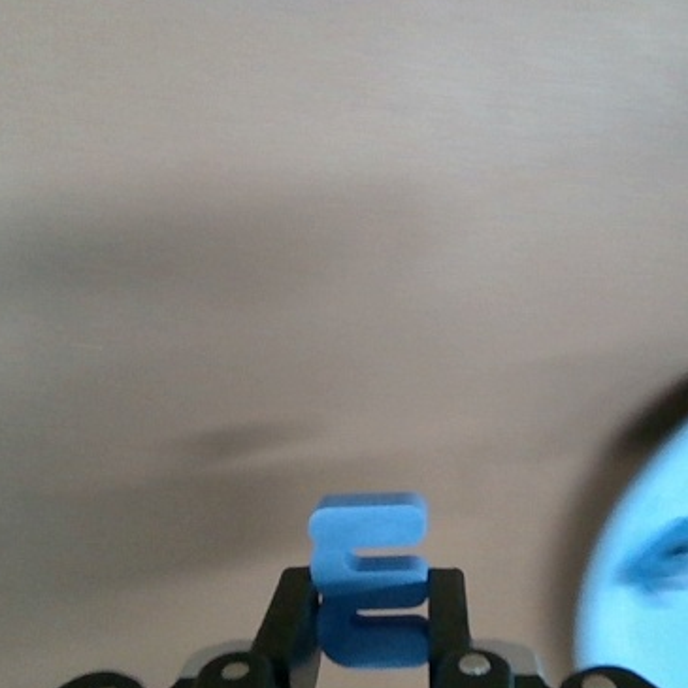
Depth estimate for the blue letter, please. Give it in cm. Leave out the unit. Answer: 14.6
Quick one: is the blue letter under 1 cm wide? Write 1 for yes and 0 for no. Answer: 0
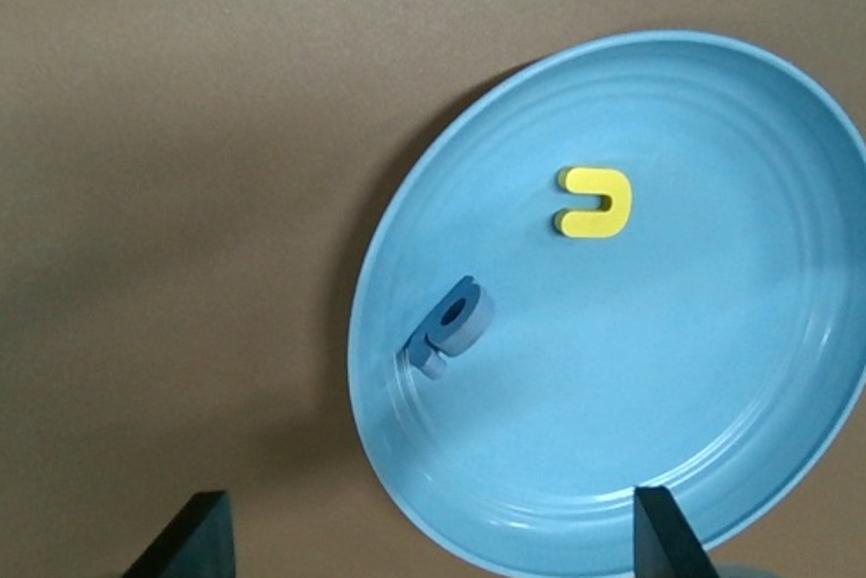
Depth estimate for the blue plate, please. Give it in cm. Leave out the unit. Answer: 26.5
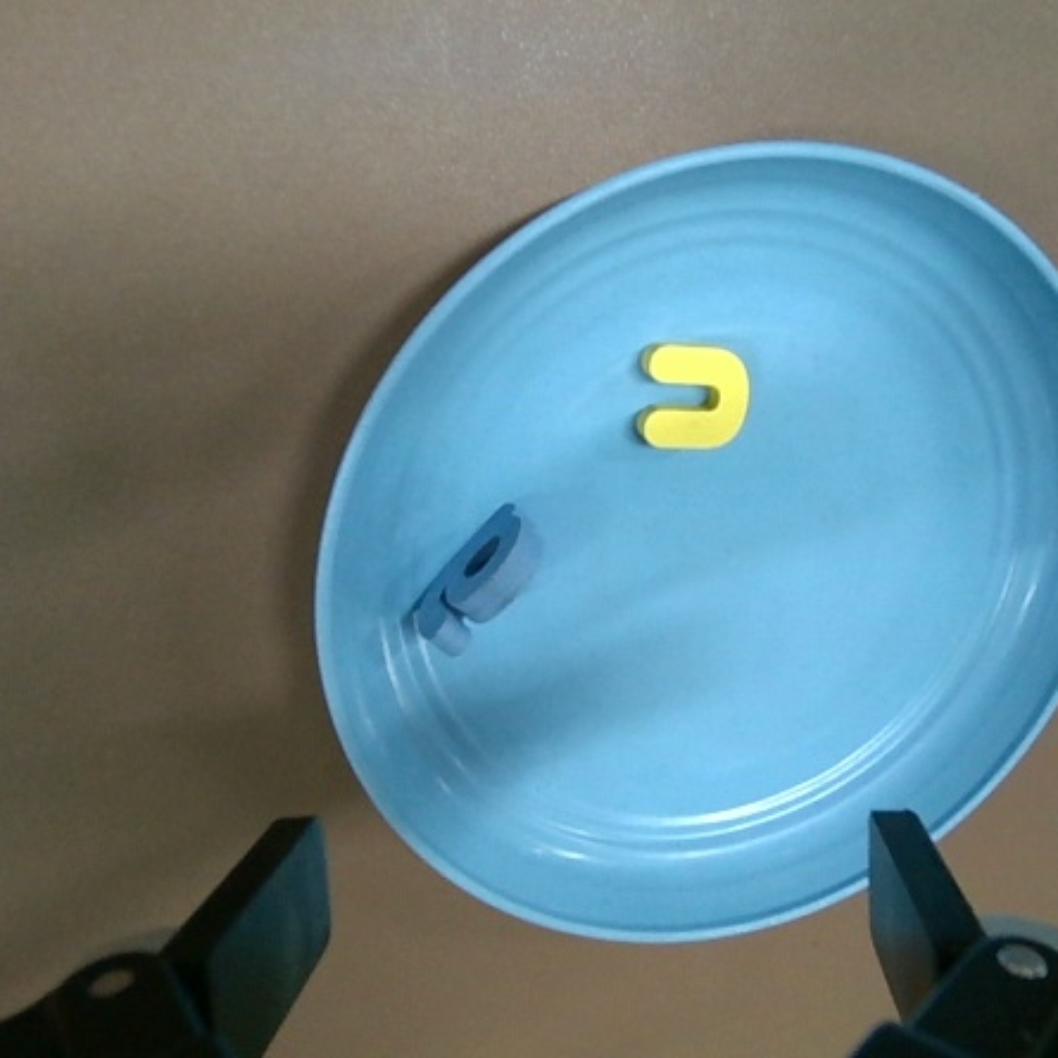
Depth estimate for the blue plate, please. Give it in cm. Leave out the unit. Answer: 25.6
